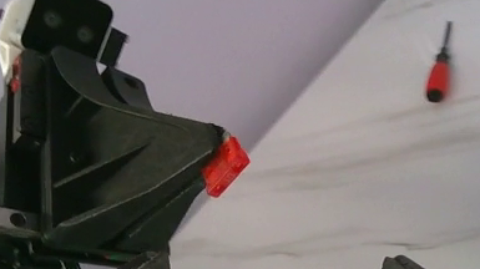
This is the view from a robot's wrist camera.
Sanity check: how long is the small red fuse seen at (x=226, y=168) really, in m?
Answer:
0.020 meters.
